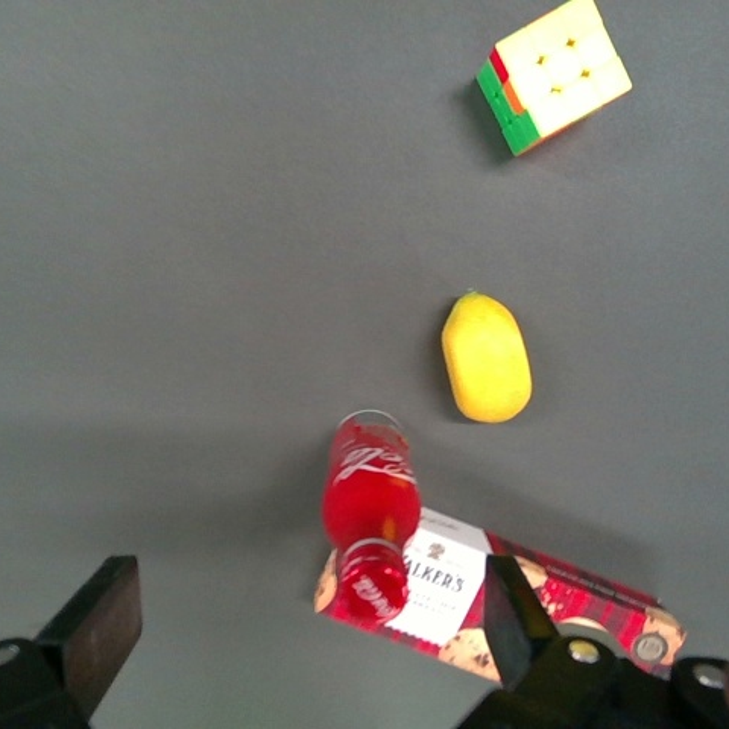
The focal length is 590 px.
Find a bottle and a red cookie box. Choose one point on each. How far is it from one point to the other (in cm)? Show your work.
Bottle: pixel (371, 497), depth ≈ 27.7 cm
Red cookie box: pixel (442, 618), depth ≈ 39.0 cm
Gap across the image ≈ 12.0 cm
Depth gap = 39.0 − 27.7 = 11.3 cm
Distance = √(gap across the image² + depth gap²) = √(12.0² + 11.3²) = 16.5 cm
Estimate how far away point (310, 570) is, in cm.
42.5
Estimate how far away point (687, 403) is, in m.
0.403
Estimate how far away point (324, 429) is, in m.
0.407
